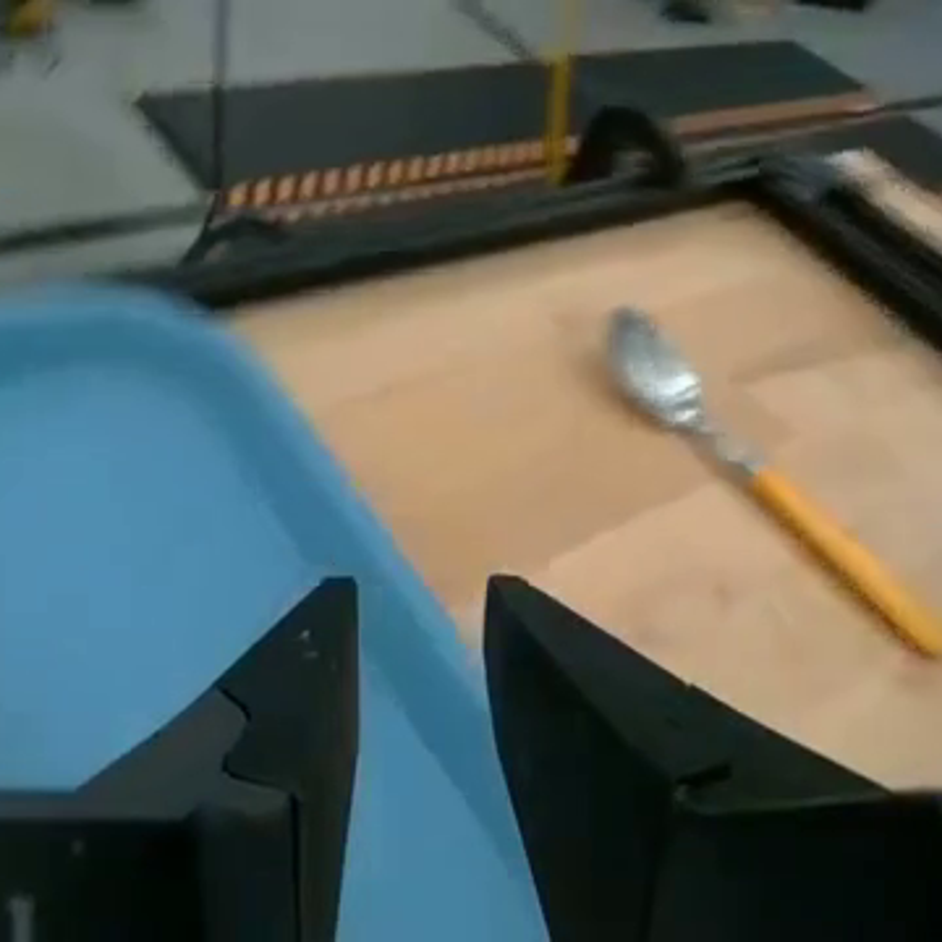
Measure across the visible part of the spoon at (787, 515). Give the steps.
Real size ≈ 18.0 cm
Edges: (610, 329), (919, 653)
Size in the image = sqrt((919 - 610)^2 + (653 - 329)^2) = 448 px
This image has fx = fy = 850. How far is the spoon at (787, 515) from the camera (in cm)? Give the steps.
Depth = focal length * real size / size in the image = 850 * 18.0 / 448 = 34.2 cm
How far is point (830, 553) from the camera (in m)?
0.34
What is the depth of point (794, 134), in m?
2.86
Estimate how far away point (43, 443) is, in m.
0.29
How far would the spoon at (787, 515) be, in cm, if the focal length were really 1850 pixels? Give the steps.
Depth = focal length * real size / size in the image = 1850 * 18.0 / 448 = 74.3 cm
